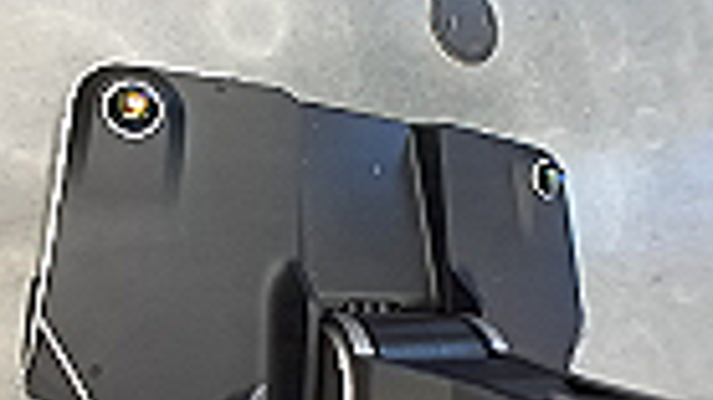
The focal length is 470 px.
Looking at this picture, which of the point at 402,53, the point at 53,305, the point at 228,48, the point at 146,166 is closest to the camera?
the point at 53,305

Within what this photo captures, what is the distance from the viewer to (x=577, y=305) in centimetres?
66.6

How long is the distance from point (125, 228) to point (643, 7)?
1.50m

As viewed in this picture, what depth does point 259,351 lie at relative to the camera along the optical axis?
428mm

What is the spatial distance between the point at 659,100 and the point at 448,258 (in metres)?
1.10

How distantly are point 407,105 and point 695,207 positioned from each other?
0.95 meters

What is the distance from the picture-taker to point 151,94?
0.42 meters

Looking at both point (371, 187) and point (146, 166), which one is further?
point (371, 187)

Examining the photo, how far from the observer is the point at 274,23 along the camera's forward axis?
84.1 cm

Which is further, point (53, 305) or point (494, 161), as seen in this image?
point (494, 161)

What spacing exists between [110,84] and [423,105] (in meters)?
0.66

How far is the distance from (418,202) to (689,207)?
3.617 feet

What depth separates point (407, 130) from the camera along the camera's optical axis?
2.121ft

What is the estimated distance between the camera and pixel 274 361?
16.87 inches

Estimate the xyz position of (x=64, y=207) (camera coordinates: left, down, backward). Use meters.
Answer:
(0.251, 0.007, -0.385)

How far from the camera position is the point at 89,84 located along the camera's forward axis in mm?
411

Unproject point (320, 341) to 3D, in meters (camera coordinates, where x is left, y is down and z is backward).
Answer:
(0.033, 0.127, -0.418)

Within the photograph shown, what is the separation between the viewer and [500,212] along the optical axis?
24.80 inches

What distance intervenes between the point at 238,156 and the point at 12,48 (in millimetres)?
467

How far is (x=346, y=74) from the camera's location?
0.90 meters

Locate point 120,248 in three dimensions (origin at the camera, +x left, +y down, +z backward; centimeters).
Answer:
(20.9, 4.3, -40.1)

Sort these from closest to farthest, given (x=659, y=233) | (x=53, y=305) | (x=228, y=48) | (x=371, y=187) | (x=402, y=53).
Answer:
1. (x=53, y=305)
2. (x=371, y=187)
3. (x=228, y=48)
4. (x=402, y=53)
5. (x=659, y=233)

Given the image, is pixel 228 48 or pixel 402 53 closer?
pixel 228 48
